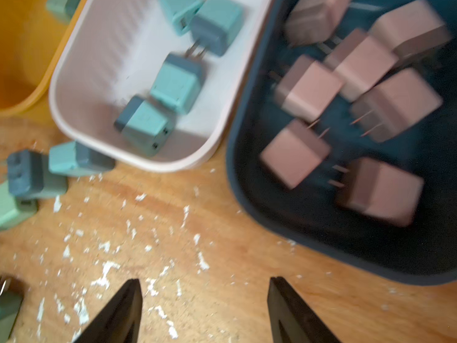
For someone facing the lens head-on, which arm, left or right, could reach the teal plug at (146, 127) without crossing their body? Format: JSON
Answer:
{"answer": "right"}
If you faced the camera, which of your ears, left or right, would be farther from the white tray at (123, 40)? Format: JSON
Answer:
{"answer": "left"}
